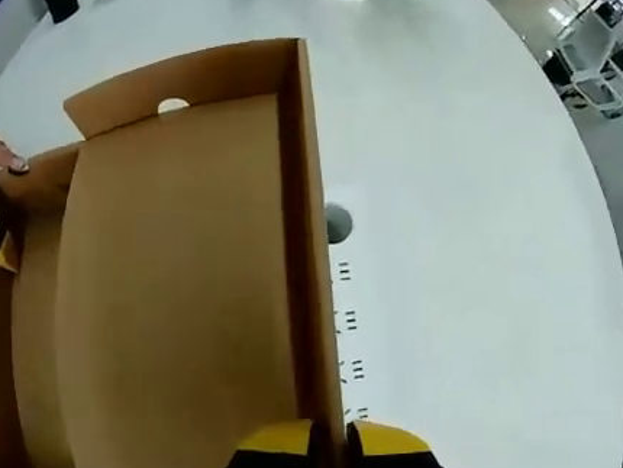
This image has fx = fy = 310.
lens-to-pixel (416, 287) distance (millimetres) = 269
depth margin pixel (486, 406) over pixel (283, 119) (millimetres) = 64
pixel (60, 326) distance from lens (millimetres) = 124
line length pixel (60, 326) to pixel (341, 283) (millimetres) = 216
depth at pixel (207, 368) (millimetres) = 122
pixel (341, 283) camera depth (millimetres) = 258
